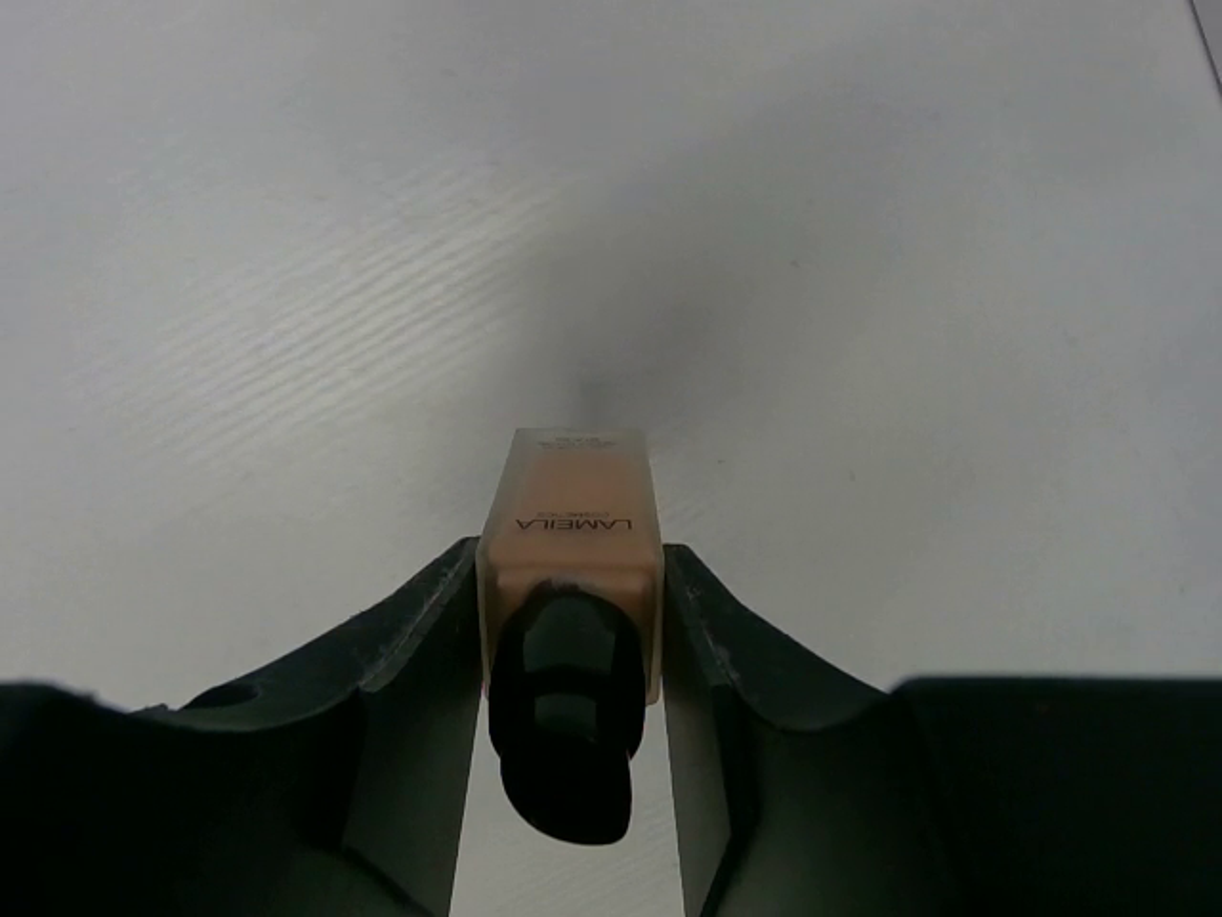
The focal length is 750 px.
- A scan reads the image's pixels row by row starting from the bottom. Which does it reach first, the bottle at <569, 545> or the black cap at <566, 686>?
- The black cap.
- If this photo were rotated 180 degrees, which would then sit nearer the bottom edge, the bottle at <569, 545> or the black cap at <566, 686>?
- The bottle.
